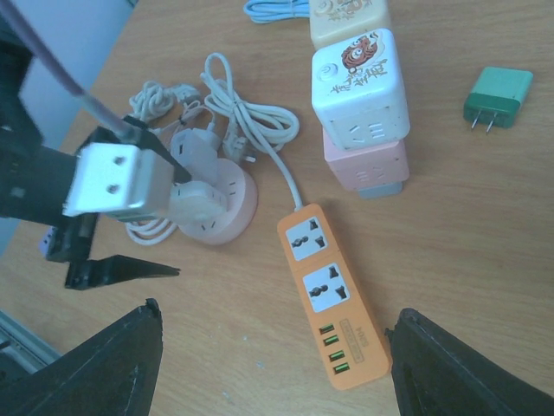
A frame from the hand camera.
Check whether the width of the small white adapter seen at [358, 94] is under 4.1 inches. -> yes
What is the longest measurement of the orange power strip seen at [351, 342], in inches? Roughly is fine. -> 6
From where the camera stands, is the small white adapter seen at [358, 94] or the orange power strip seen at [351, 342] closer? -> small white adapter
What does the orange power strip seen at [351, 342] measure across, in inches? Roughly is fine. -> 2
